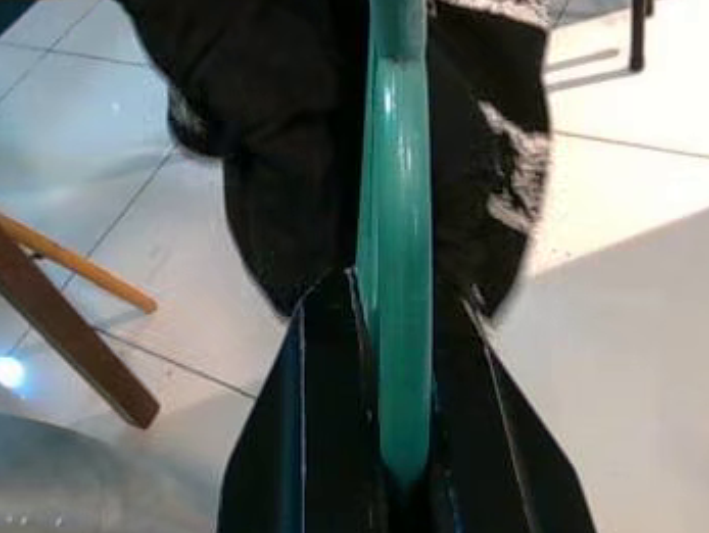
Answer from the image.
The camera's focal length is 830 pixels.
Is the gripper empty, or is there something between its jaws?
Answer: There is a green object between its jaws.
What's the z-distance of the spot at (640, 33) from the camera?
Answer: Roughly 43.7 in
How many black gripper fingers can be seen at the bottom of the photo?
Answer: Two
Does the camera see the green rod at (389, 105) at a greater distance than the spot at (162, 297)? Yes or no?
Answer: No
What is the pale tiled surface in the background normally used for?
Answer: Walking and standing on
